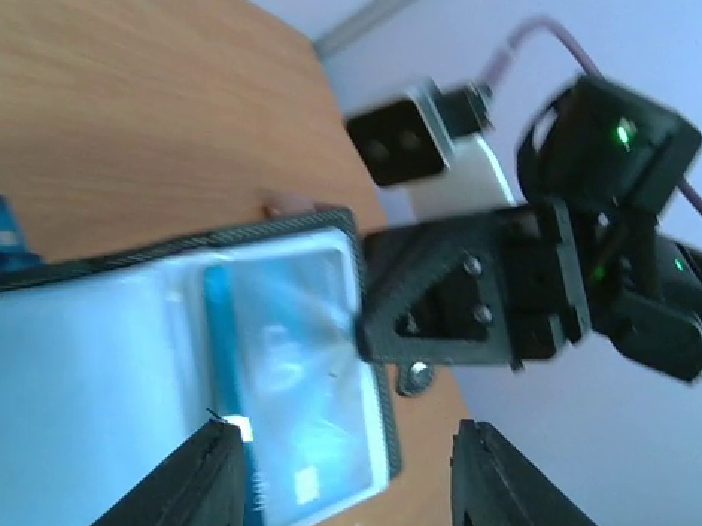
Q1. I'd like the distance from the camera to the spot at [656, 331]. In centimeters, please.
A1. 31

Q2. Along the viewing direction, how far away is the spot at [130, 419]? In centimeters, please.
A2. 15

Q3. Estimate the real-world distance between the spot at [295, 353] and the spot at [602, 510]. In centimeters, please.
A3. 76

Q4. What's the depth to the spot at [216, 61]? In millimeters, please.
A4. 613

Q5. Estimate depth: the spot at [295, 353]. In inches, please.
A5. 7

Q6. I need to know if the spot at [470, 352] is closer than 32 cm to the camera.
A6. yes

